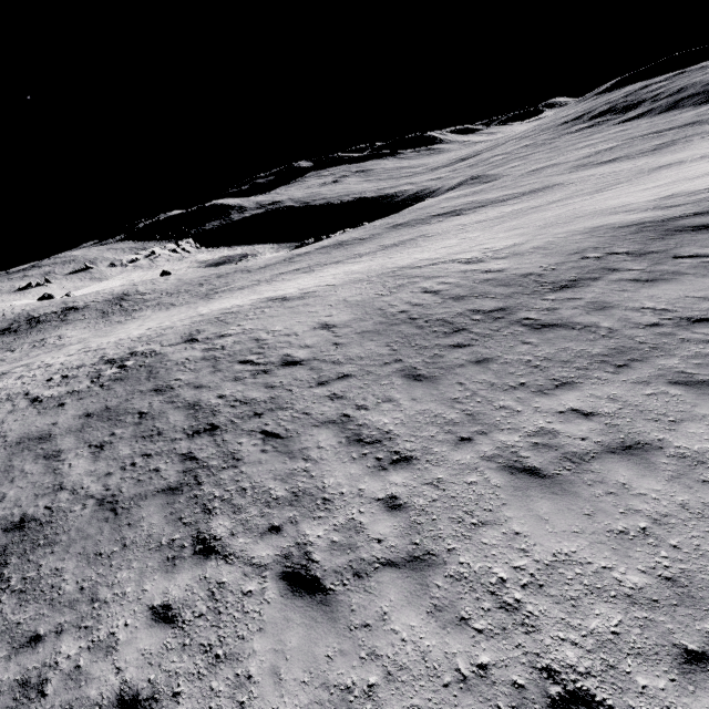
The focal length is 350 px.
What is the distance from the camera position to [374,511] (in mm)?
6336

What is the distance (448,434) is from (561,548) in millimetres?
2956

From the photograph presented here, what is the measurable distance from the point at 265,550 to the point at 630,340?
31.3 feet

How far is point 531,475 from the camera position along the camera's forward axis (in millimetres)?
6109

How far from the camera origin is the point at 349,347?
499 inches

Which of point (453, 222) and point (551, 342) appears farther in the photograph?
point (453, 222)

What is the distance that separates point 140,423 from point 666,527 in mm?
13021

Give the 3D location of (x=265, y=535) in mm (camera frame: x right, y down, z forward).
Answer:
(-1638, 3327, 6512)

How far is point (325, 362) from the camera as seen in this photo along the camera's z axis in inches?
474

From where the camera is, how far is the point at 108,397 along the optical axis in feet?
45.9

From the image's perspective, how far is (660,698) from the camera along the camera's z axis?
345cm

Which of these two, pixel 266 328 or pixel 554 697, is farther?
pixel 266 328

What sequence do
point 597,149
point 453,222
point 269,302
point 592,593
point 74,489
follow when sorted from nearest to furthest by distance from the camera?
point 592,593 < point 74,489 < point 269,302 < point 453,222 < point 597,149

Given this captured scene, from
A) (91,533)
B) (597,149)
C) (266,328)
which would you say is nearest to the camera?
(91,533)

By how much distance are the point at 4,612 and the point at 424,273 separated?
18.5m

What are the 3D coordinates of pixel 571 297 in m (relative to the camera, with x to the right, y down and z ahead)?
(7.07, -1.86, 11.57)

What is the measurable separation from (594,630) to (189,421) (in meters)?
10.4

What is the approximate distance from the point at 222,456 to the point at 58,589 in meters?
3.66

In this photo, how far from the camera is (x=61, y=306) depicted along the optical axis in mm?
64562

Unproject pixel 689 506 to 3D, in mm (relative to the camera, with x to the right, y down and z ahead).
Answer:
(4679, 2127, 4949)

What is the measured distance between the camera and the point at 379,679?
418 centimetres

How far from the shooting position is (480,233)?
28.5 m

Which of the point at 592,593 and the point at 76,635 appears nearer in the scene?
the point at 592,593
